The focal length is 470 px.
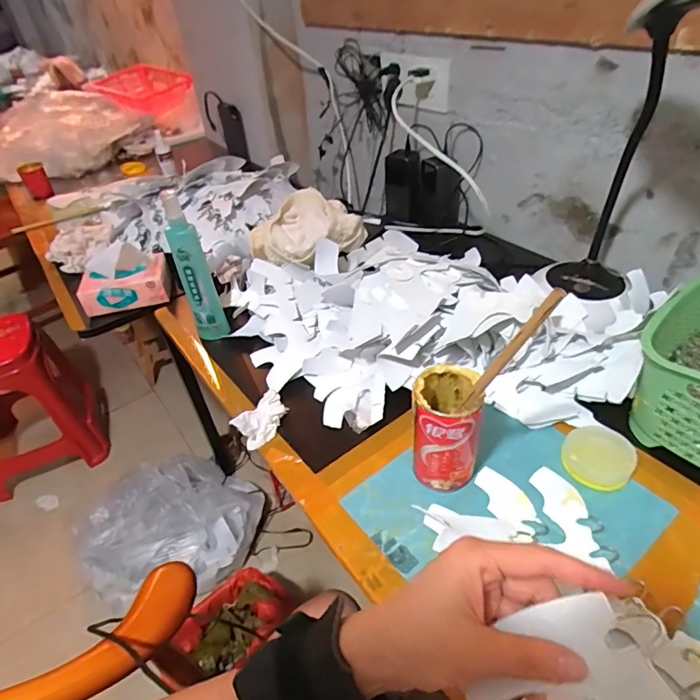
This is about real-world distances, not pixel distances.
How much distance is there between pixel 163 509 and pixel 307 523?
0.376 m

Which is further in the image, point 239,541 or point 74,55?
point 74,55

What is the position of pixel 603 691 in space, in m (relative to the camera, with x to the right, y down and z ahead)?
(0.126, 0.169, 0.232)

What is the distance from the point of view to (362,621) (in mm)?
268

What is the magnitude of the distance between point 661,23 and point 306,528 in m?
1.228

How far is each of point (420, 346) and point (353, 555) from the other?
241 millimetres

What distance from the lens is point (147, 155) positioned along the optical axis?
1252mm

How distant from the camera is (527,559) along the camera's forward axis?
25.9 centimetres

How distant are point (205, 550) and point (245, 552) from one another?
4.00 inches

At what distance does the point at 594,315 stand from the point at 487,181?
0.330 m

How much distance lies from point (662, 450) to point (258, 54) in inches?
36.04

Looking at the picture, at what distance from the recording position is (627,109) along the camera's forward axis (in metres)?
0.582

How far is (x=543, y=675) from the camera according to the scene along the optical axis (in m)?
0.236

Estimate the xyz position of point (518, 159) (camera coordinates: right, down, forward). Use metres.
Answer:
(0.281, -0.317, 0.779)

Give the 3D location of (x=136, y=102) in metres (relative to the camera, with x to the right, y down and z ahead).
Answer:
(-0.567, -0.657, 1.238)

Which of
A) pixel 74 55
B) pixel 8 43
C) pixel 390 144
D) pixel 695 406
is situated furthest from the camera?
pixel 74 55

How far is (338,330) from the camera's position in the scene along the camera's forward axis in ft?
2.025

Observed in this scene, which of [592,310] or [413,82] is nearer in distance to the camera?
[592,310]

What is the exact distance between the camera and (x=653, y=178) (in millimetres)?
608

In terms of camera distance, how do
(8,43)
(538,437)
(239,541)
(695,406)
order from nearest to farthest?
1. (695,406)
2. (538,437)
3. (239,541)
4. (8,43)

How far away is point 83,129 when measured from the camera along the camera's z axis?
1.132m

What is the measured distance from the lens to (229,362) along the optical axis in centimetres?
69.4

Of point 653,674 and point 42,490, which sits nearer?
point 653,674
